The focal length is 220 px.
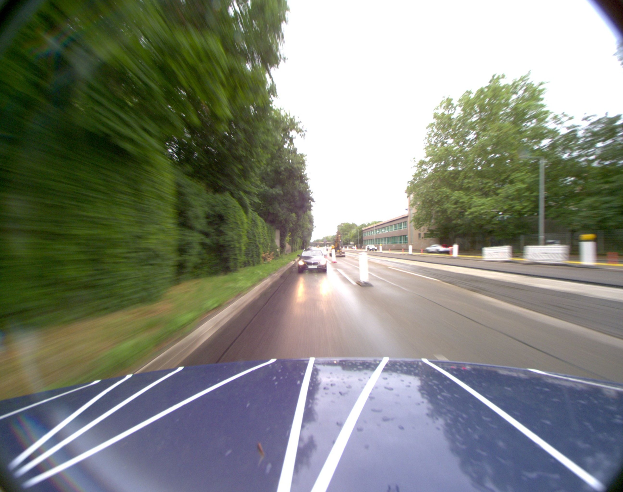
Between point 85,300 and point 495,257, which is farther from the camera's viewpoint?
point 495,257

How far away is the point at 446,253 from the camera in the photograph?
96.3ft

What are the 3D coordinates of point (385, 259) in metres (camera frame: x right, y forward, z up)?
(8.24, 24.68, -1.19)

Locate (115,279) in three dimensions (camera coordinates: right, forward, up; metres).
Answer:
(-4.08, 4.52, -0.64)

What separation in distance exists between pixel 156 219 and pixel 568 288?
12.8 meters

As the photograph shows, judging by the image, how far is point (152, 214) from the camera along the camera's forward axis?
17.8 ft

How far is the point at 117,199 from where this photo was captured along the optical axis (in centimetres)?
455

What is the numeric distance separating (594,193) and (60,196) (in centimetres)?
3856

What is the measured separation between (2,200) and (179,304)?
3470 millimetres

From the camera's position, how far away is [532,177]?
27693 mm

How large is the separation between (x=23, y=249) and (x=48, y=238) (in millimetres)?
318

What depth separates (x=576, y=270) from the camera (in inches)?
421

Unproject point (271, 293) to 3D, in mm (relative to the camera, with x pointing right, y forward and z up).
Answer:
(-1520, 8113, -1656)

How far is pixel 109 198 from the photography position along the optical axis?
446 centimetres

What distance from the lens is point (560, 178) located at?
24932 mm

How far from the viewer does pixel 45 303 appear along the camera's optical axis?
373 centimetres

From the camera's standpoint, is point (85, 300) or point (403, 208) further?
point (403, 208)

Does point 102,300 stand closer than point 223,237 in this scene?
Yes

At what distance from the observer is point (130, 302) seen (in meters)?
4.89

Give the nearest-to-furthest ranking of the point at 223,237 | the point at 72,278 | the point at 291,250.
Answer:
the point at 72,278 < the point at 223,237 < the point at 291,250

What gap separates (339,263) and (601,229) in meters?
26.9

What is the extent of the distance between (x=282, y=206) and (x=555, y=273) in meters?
23.7

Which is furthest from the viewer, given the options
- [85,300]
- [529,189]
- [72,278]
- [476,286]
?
[529,189]
